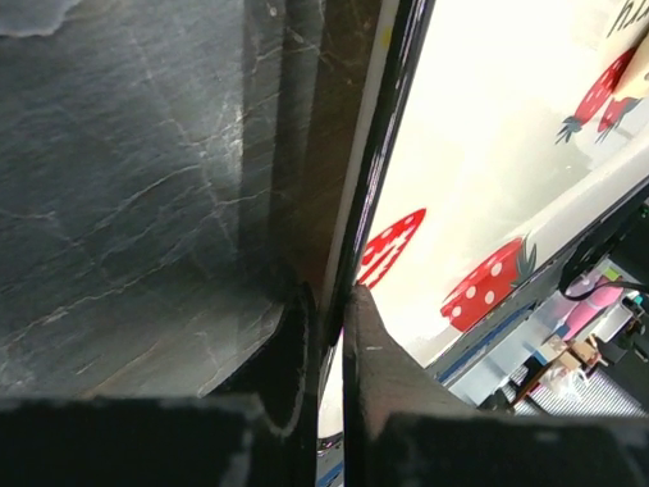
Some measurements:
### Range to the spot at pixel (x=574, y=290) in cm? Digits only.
55.3

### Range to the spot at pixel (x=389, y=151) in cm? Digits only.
11.5

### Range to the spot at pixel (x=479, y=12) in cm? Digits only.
11.2

